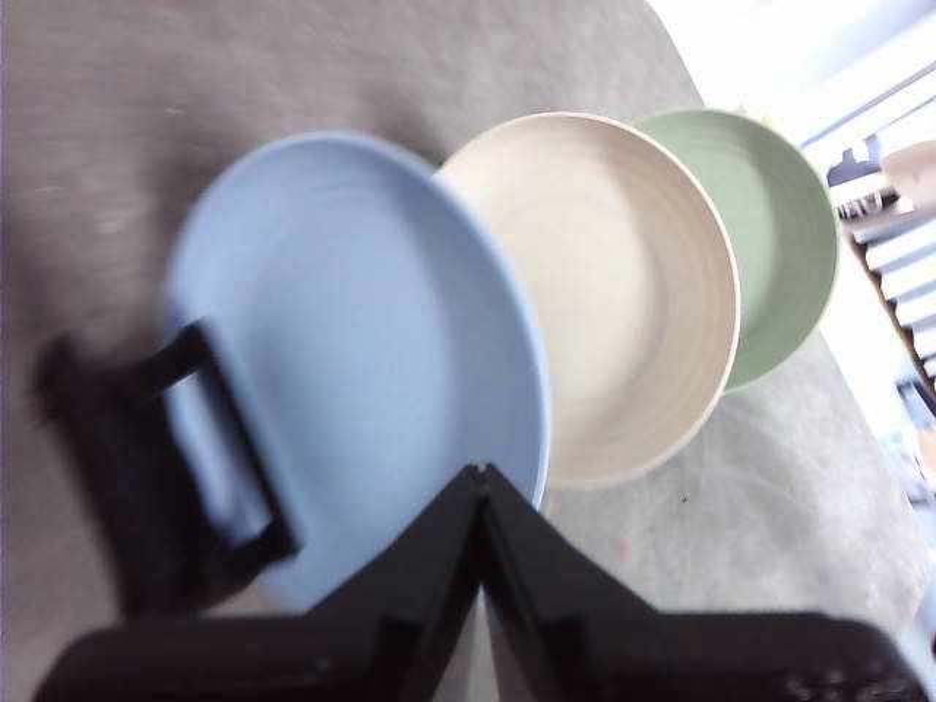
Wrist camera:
How far is the blue plate at pixel (359, 303) displaced sideways from the gripper fingers? Use a full sentence.
The left/right displacement of the blue plate at pixel (359, 303) relative to the tool tip is 51 mm to the left.
From the camera, how far is the blue plate at pixel (359, 303)? Use a full sentence.
Along the camera's viewing axis, the blue plate at pixel (359, 303) is 281 mm out.
